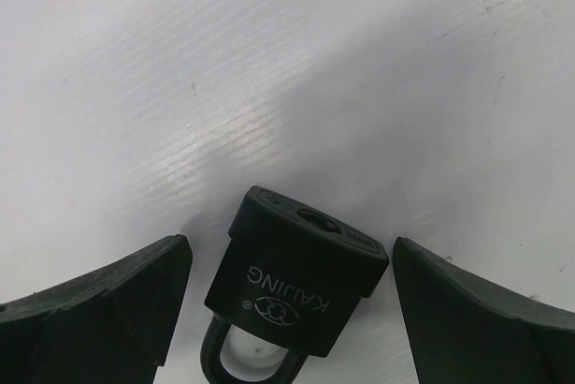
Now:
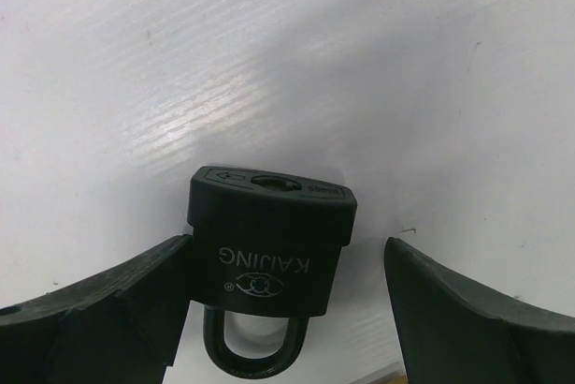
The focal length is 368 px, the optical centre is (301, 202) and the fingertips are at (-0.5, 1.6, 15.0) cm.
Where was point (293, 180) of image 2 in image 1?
[332, 221]
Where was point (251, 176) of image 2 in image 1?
[296, 207]
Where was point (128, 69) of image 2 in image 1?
[174, 119]
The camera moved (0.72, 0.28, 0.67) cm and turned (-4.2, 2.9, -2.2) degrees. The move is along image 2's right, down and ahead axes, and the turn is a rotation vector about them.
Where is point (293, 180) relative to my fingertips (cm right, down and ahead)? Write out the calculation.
In image 1: (332, 221)
Lens distortion: small
Without the rotation = (332, 221) rotated by (4.2, -2.9, 2.2) degrees = (313, 195)
Disparity in x = 313 - 293 = 20 px
Pixels from centre = 313 - 301 = 12 px
Depth = (focal length * move right - pixels from centre * move ahead) / disparity = (368 * 0.72 - 12 * 0.67) / 20 = (264.96 - 8.04) / 20 = 256.92 / 20 = 12.8 cm
Right of the camera = (x - centre x) * depth / focal length = (293 - 301) * 12.8 / 368 = -0.3 cm
Down from the camera = (y - centre y) * depth / focal length = (180 - 202) * 12.8 / 368 = -0.8 cm
From the fingertips = (right, down, depth) - fingertips = (-0.3, -0.8, 12.8) - (-0.5, 1.6, 15.0) = (0.2, -2.4, -2.2) cm
Would the fingertips close on that exact spot? no
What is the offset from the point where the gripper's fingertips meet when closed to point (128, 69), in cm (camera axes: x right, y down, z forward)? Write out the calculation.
In image 1: (174, 119)
Lens distortion: small
Without the rotation = (174, 119) rotated by (4.2, -2.9, 2.2) degrees = (154, 83)
Disparity in x = 154 - 128 = 26 px
Pixels from centre = 154 - 301 = -147 px
Depth = (focal length * move right - pixels from centre * move ahead) / disparity = (368 * 0.72 - (-147) * 0.67) / 26 = (264.96 - (-98.49)) / 26 = 363.45 / 26 = 14.0 cm
Right of the camera = (x - centre x) * depth / focal length = (128 - 301) * 14.0 / 368 = -6.6 cm
Down from the camera = (y - centre y) * depth / focal length = (69 - 202) * 14.0 / 368 = -5.1 cm
From the fingertips = (right, down, depth) - fingertips = (-6.6, -5.1, 14.0) - (-0.5, 1.6, 15.0) = (-6.1, -6.7, -1.0) cm
Would the fingertips close on that exact spot? no
